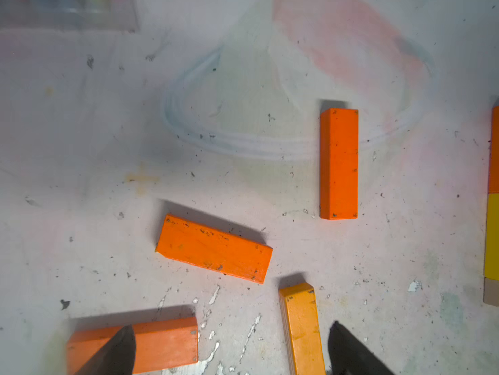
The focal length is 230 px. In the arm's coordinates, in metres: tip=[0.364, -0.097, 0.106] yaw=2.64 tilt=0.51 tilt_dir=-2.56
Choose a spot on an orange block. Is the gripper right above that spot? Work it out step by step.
Orange block: pixel (201, 246)
Where the gripper would land: (203, 265)
Error right in the picture ~ -0.002 m
Error up in the picture ~ 0.014 m
Picture right, in the arm's axes = (cos(yaw), sin(yaw)) = (cos(2.64), sin(2.64)) = (-0.877, 0.481)
Picture up, in the arm's axes = (-sin(yaw), cos(yaw)) = (-0.481, -0.877)
Move = error right * picture right + error up * picture up = -0.002 * (-0.877, 0.481) + 0.014 * (-0.481, -0.877) = (-0.005, -0.013) m
New position = tip + move = (0.364, -0.097) + (-0.005, -0.013) = (0.359, -0.110) m
Length of the move = sqrt((-0.005)**2 + (-0.013)**2) = 0.014 m
Lined up (within 0.02 m)? 0.014 < 0.02, so yes
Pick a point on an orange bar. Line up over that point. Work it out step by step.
Orange bar: pixel (298, 304)
Where the gripper would land: (203, 265)
Error right in the picture ~ 0.081 m
Error up in the picture ~ -0.037 m
Picture right, in the arm's axes = (cos(yaw), sin(yaw)) = (cos(2.64), sin(2.64)) = (-0.877, 0.481)
Picture up, in the arm's axes = (-sin(yaw), cos(yaw)) = (-0.481, -0.877)
Move = error right * picture right + error up * picture up = 0.081 * (-0.877, 0.481) + (-0.037) * (-0.481, -0.877) = (-0.053, 0.071) m
New position = tip + move = (0.364, -0.097) + (-0.053, 0.071) = (0.311, -0.026) m
Length of the move = sqrt((-0.053)**2 + 0.071**2) = 0.089 m
Already lined up (within 0.02 m)? 0.089 >= 0.02, so no
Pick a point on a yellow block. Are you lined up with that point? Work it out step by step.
Yellow block: pixel (497, 217)
Where the gripper would land: (203, 265)
Error right in the picture ~ 0.317 m
Error up in the picture ~ 0.028 m
Picture right, in the arm's axes = (cos(yaw), sin(yaw)) = (cos(2.64), sin(2.64)) = (-0.877, 0.481)
Picture up, in the arm's axes = (-sin(yaw), cos(yaw)) = (-0.481, -0.877)
Move = error right * picture right + error up * picture up = 0.317 * (-0.877, 0.481) + 0.028 * (-0.481, -0.877) = (-0.291, 0.128) m
New position = tip + move = (0.364, -0.097) + (-0.291, 0.128) = (0.073, 0.031) m
Length of the move = sqrt((-0.291)**2 + 0.128**2) = 0.318 m
Lined up (within 0.02 m)? 0.318 >= 0.02, so no
